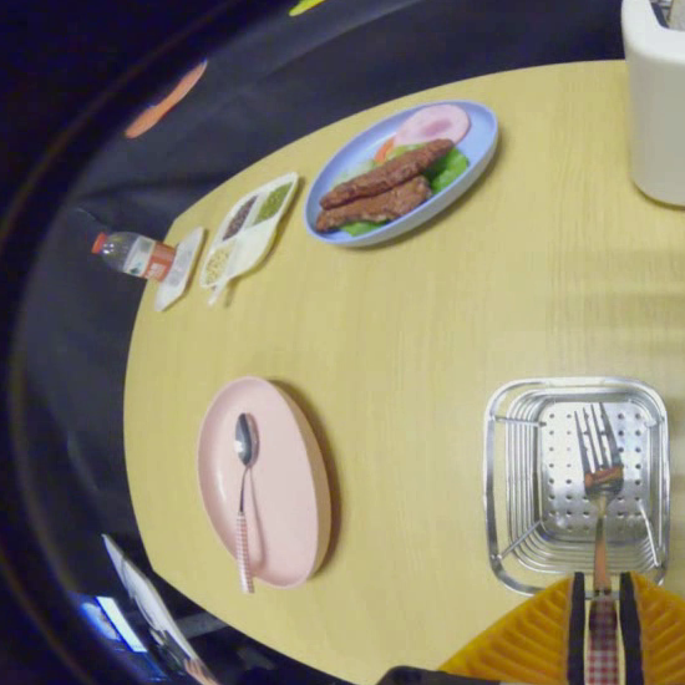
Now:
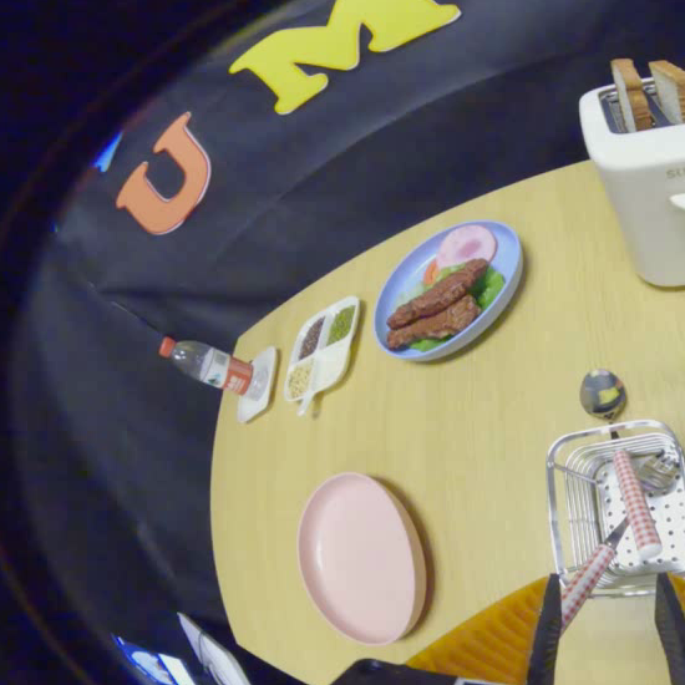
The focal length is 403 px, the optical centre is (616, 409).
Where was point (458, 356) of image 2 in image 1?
[394, 245]
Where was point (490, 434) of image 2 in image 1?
[417, 343]
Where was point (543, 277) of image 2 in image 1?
[515, 167]
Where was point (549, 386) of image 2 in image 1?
[497, 292]
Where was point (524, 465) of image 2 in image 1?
[454, 383]
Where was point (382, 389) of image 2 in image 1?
[301, 276]
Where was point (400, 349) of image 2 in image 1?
[328, 232]
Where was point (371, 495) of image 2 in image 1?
[275, 404]
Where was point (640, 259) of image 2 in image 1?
[645, 166]
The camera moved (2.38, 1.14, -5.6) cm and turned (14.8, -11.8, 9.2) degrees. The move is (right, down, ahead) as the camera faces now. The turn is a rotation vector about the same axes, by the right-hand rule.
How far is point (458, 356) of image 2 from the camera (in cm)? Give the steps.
In image 1: (394, 245)
Lens distortion: too large to triangulate
Estimated depth ≈ 38.8 cm
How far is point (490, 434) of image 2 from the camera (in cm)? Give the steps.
In image 1: (417, 343)
Lens distortion: too large to triangulate
Estimated depth ≈ 35.0 cm
